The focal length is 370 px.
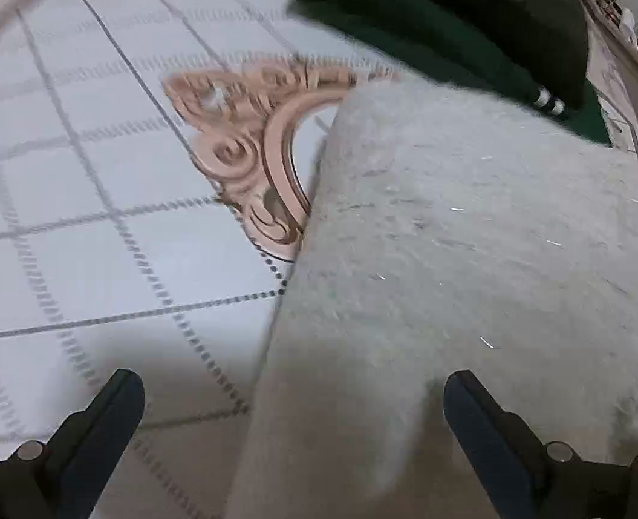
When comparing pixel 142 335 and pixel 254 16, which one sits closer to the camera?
pixel 142 335

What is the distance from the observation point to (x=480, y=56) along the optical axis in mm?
248

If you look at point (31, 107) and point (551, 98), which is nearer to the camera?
point (31, 107)

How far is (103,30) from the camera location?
0.640 ft

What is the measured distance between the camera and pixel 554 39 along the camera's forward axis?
23.0 cm

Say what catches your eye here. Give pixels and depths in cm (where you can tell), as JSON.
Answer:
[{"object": "white patterned bedspread", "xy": [46, 192], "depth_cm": 15.8}, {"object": "fluffy pale grey-white garment", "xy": [458, 241]}, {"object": "pink ornament", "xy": [252, 138], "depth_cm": 20.5}]

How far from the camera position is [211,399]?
0.527ft

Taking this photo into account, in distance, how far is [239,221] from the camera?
0.615ft

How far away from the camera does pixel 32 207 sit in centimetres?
15.3

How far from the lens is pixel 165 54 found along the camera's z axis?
20.4 cm

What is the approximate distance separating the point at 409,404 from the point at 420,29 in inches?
10.37

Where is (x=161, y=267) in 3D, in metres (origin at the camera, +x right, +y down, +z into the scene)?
(-0.077, 0.004, 0.170)

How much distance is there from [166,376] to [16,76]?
0.224 metres

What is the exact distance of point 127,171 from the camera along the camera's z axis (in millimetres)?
176

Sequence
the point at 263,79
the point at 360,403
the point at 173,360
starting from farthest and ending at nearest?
the point at 263,79
the point at 173,360
the point at 360,403

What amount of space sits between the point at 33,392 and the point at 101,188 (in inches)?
4.39

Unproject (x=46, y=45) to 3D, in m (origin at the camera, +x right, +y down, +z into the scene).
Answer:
(-0.190, -0.155, 0.178)

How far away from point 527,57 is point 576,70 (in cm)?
6.2
